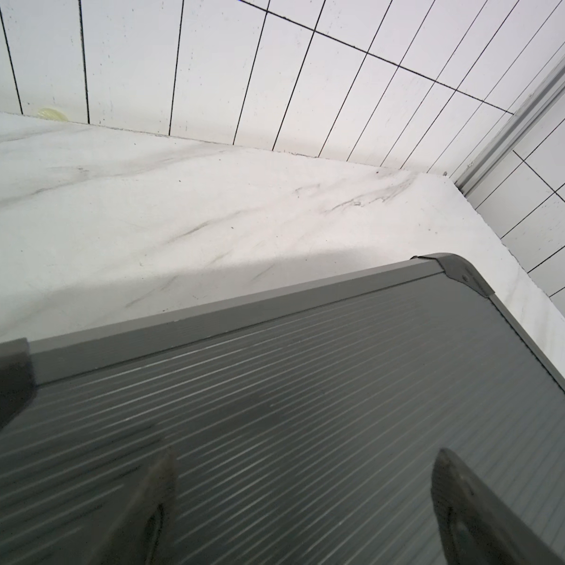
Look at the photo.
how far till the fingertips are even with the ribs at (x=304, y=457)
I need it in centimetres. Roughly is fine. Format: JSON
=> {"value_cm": 1}
